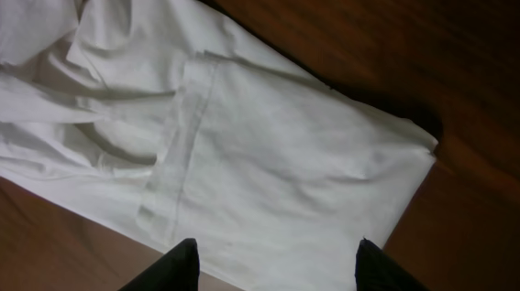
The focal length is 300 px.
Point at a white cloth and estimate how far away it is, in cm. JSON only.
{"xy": [283, 177], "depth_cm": 24.4}
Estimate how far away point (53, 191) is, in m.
0.28
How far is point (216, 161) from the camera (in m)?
0.25
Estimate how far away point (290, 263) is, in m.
0.26
